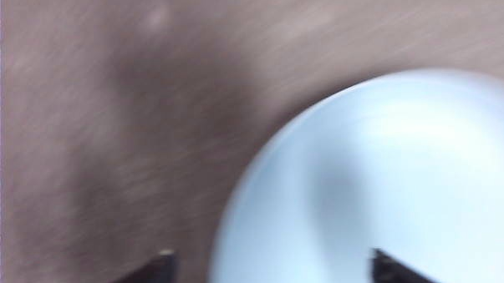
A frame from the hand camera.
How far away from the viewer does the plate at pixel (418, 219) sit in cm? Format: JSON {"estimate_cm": 21.2}
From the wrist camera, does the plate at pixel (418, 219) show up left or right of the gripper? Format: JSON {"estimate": "right"}
